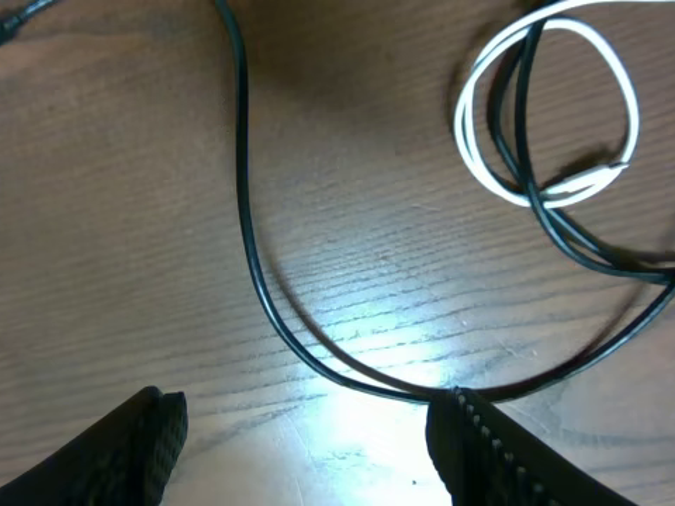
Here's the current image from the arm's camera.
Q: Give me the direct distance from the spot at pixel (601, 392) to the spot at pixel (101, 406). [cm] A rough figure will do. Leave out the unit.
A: 25
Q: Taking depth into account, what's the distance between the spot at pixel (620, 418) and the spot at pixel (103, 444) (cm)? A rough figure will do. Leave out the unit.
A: 25
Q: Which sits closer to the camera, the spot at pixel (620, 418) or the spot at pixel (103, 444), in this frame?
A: spot at pixel (103, 444)
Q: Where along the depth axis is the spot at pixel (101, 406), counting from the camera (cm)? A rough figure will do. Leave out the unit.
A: 23
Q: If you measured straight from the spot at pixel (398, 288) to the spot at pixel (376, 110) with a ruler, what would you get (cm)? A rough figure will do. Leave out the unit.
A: 8
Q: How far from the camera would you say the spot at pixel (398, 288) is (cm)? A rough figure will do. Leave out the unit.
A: 22
